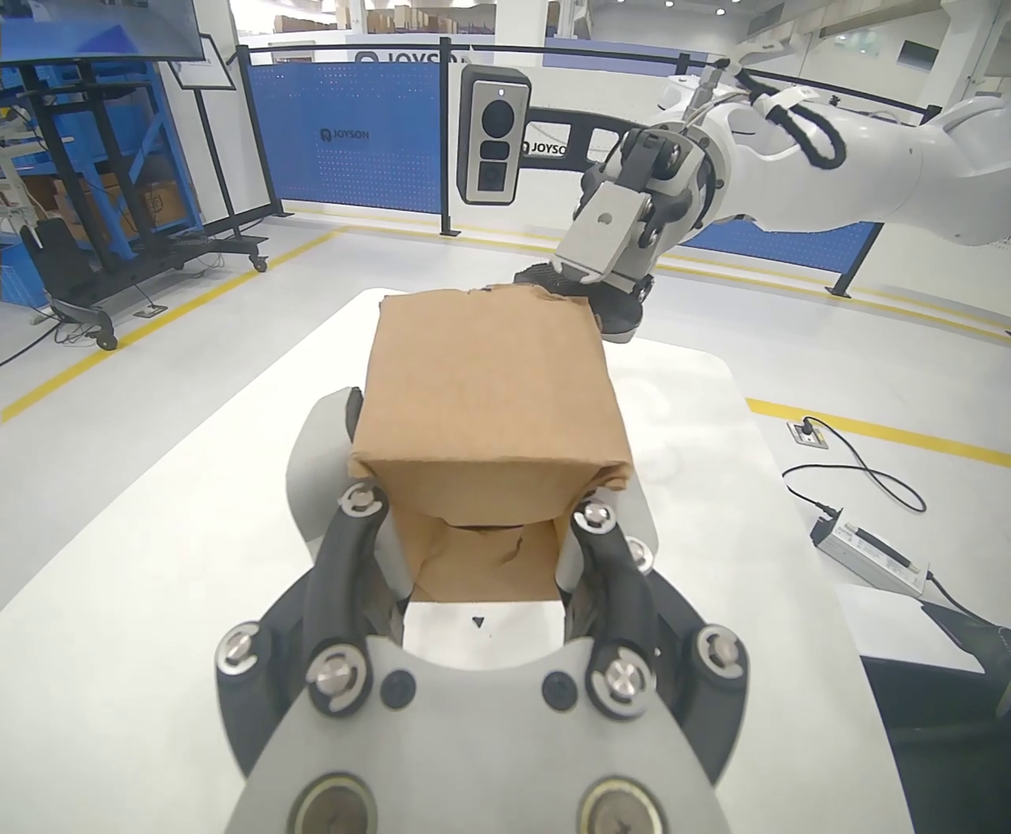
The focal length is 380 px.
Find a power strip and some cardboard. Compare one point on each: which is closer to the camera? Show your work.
Power strip: pixel (837, 537), depth: about 97.0 cm
Cardboard: pixel (490, 421), depth: about 9.4 cm
Depths: 9.4 < 97.0
Closer: cardboard
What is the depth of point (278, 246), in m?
2.553
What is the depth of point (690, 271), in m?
2.645
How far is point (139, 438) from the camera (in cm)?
115.2
